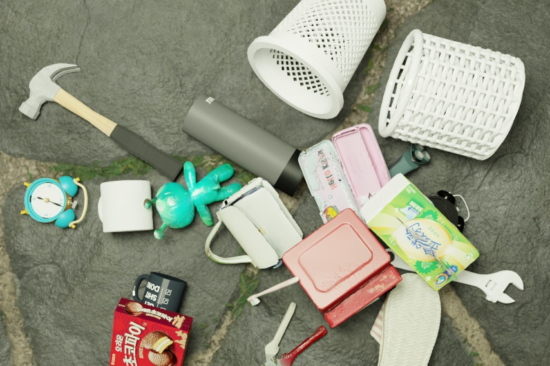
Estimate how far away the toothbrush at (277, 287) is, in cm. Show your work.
Edge pixels: (249, 302), (298, 278)
Physical size across the line of sight ≈ 9.9 cm
Size in pixels = √((298 - 249)² + (302 - 278)²) = 55 px
Focal length ≈ 590 px
Depth = focal length × physical size / size in pixels = 590 × 9.9 / 55 = 106.2 cm
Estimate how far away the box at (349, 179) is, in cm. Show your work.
Edge pixels: (329, 140), (360, 216)
Physical size across the line of sight ≈ 15.0 cm
Size in pixels = √((360 - 329)² + (216 - 140)²) = 82 px
Depth = focal length × physical size / size in pixels = 590 × 15.0 / 82 = 107.9 cm
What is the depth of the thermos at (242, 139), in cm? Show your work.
Edge pixels: (189, 109), (303, 178)
Physical size across the line of sight ≈ 24.8 cm
Size in pixels = √((303 - 189)² + (178 - 109)²) = 133 px
Depth = focal length × physical size / size in pixels = 590 × 24.8 / 133 = 110.0 cm
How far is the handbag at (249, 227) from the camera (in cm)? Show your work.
Edge pixels: (212, 260), (286, 206)
Physical size across the line of sight ≈ 16.9 cm
Size in pixels = √((286 - 212)² + (260 - 206)²) = 92 px
Depth = focal length × physical size / size in pixels = 590 × 16.9 / 92 = 108.4 cm
